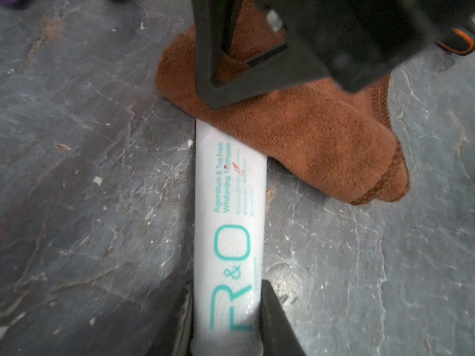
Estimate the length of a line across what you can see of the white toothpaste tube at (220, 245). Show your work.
Real size ≈ 3.0 cm
Opposite edges: (194, 245), (262, 246)
Size in pixels = √((262 − 194)² + (246 − 245)²) = 68 px
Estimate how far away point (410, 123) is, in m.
0.187
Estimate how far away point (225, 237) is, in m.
0.088
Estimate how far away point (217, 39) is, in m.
0.090
